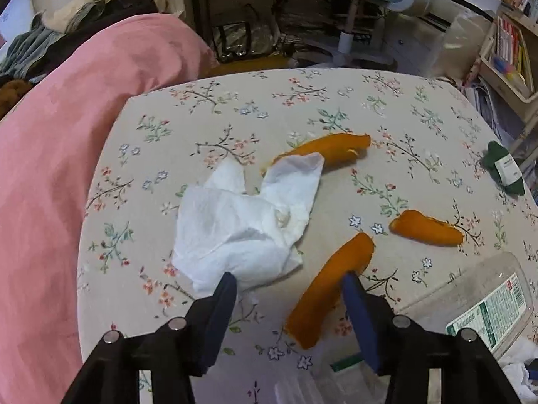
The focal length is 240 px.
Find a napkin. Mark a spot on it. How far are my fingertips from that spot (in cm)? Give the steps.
Where the fingertips would meet: pixel (290, 281), depth ≈ 13.1 cm
Napkin: pixel (236, 232), depth ≈ 12.9 cm
Ahead = object depth - fingertip depth = 12.9 - 13.1 = -0.2 cm
Right of the fingertips ≈ -3.0 cm
Down from the fingertips ≈ -2.7 cm
Distance = sqrt(ahead^2 + right^2 + down^2) = sqrt((-0.2)^2 + (-3.0)^2 + (-2.7)^2) = 4.0 cm
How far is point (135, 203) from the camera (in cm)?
15.5
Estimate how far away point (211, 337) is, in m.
0.074
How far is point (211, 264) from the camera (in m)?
0.123
